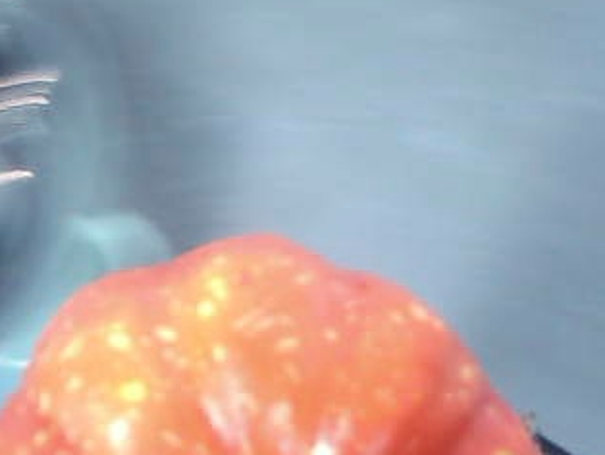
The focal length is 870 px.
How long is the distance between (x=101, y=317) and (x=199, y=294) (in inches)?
0.48

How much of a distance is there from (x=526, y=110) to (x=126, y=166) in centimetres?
24.4

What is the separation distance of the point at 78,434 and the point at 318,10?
0.491m

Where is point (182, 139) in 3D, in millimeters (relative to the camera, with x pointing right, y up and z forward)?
(-71, 52, 515)

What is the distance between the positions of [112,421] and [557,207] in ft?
1.520

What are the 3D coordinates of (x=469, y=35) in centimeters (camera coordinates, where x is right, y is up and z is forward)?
(10.3, 11.9, 55.7)

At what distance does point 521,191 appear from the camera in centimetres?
52.2

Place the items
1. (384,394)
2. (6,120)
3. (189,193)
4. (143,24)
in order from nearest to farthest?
(384,394) < (6,120) < (189,193) < (143,24)

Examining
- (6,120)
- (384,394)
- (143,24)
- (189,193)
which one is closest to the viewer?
(384,394)

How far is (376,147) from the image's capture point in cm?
52.5

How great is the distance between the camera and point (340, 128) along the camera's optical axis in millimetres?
527

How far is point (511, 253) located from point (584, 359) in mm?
71

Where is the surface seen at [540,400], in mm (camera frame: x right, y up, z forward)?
(130, -95, 477)

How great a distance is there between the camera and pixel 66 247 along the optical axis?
0.347 meters

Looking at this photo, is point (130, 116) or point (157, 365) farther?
point (130, 116)

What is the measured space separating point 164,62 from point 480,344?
25.1cm

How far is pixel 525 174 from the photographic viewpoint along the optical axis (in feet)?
1.726

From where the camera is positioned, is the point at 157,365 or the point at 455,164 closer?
the point at 157,365

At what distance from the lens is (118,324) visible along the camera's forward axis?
0.099 meters

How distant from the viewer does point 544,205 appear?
20.46 inches

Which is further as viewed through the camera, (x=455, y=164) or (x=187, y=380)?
(x=455, y=164)

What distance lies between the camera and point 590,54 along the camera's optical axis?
0.558 metres

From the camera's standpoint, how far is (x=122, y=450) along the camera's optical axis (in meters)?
0.088
